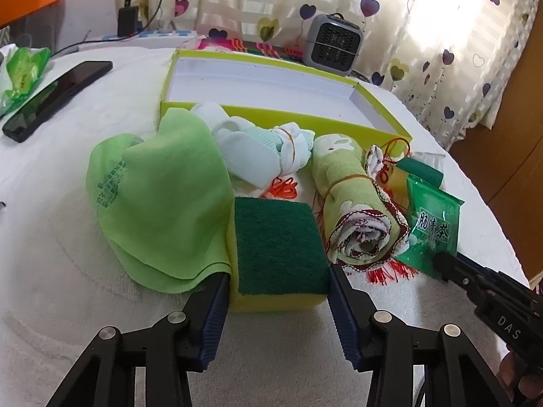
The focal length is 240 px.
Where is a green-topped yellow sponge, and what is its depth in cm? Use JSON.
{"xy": [278, 251], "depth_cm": 11.4}
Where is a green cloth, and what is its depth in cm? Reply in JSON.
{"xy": [160, 204], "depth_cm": 10.9}
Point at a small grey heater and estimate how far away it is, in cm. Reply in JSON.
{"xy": [333, 45], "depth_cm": 41.6}
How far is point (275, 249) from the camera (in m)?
0.114
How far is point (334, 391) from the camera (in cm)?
10.1
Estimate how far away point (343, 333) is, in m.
0.084
